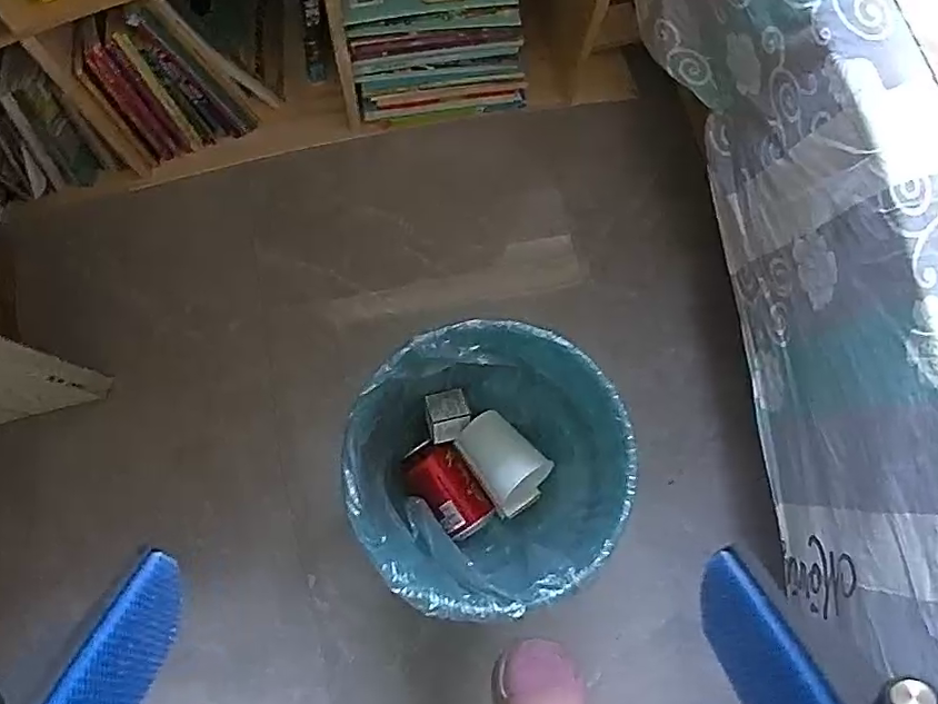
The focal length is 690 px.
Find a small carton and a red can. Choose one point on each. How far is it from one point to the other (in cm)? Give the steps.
Small carton: at (445, 414), depth ≈ 74.0 cm
Red can: at (447, 488), depth ≈ 74.0 cm
Gap across the image ≈ 8.1 cm
Depth gap = 74.0 - 74.0 = 0.0 cm
Total distance = sqrt(gap across the image^2 + depth gap^2) = sqrt(8.1^2 + 0.0^2) = 8.1 cm
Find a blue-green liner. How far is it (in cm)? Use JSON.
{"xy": [580, 566], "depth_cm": 55.0}
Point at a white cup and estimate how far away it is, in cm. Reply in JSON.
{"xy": [506, 455], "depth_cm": 71.9}
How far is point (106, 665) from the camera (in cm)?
8.3
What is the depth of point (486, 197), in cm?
88.2
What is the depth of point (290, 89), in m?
0.868
